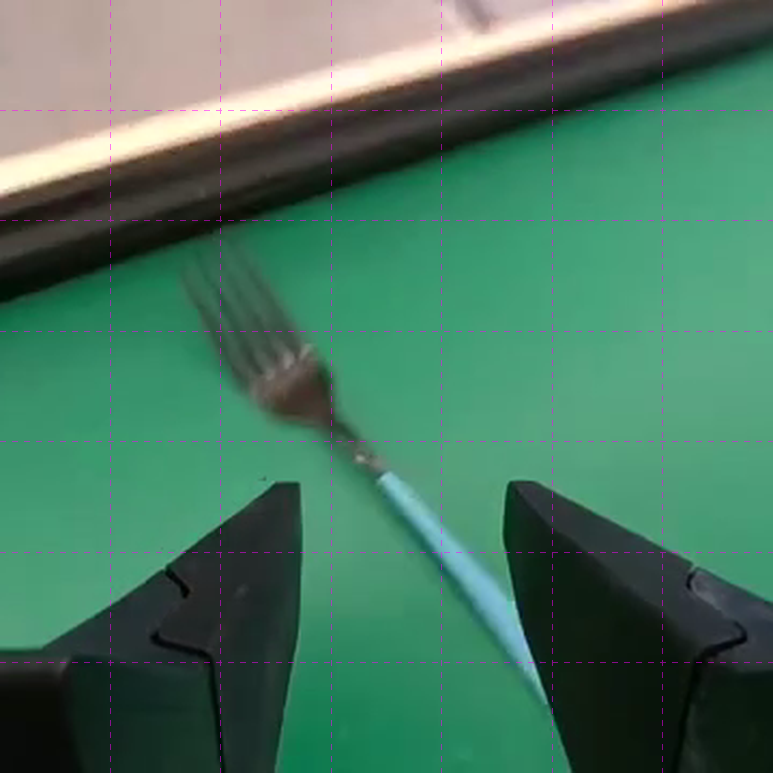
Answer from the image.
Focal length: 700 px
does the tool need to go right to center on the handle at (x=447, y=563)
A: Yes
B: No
A

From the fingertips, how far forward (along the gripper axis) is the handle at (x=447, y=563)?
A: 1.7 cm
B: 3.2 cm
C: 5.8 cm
C

